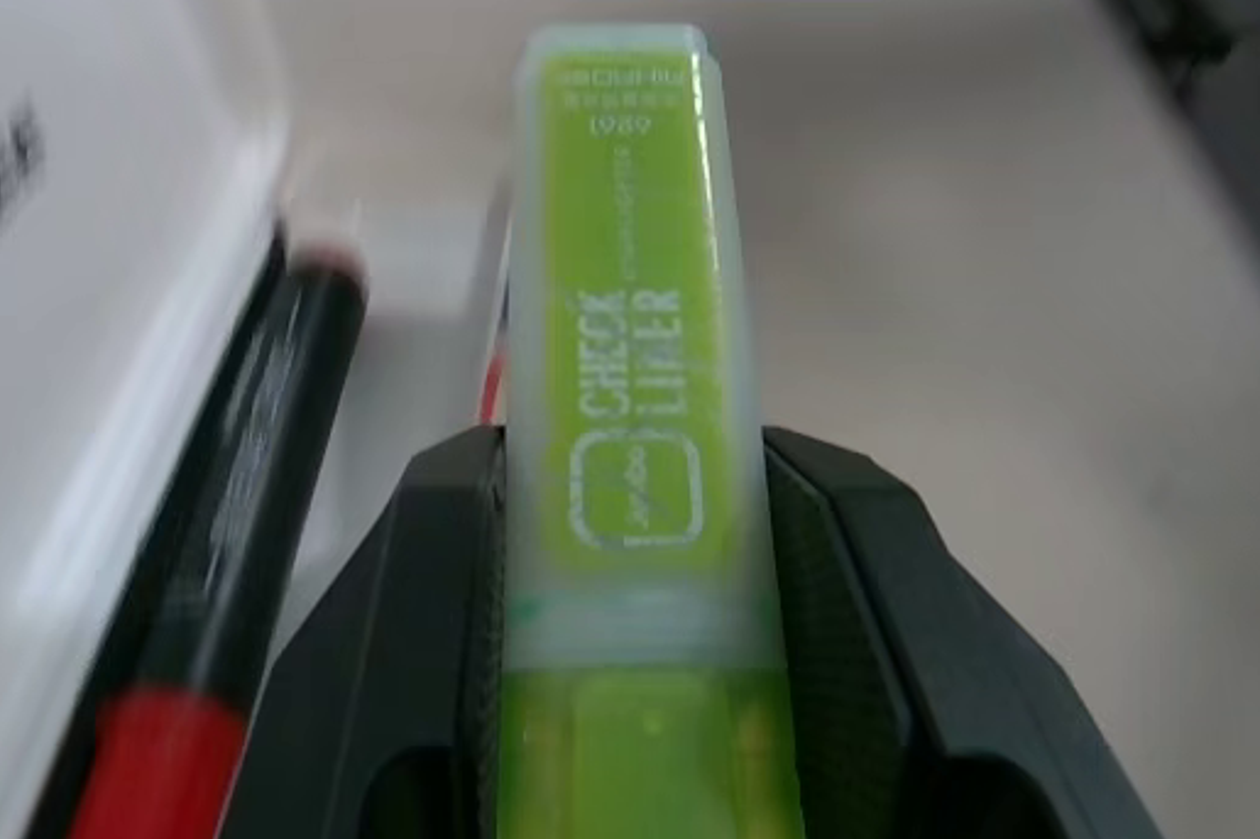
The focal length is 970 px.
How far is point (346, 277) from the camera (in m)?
0.18
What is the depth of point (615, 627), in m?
0.08
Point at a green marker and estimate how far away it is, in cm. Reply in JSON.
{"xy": [634, 419], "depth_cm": 8.6}
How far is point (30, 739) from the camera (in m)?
0.12
